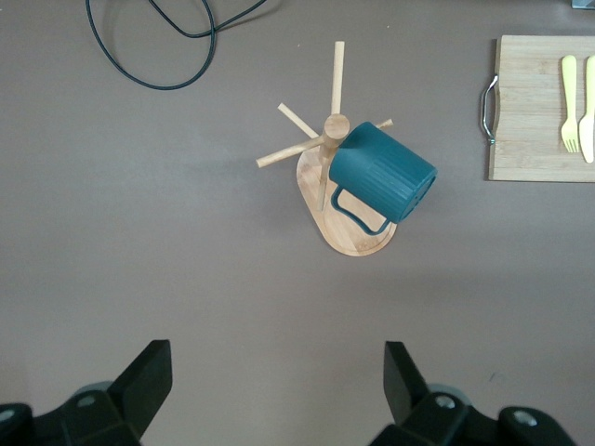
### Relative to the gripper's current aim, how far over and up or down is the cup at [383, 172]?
right: 98 mm; up: 101 mm

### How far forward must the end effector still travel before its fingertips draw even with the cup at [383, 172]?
roughly 227 mm

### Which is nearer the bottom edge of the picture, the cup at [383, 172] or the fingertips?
the fingertips

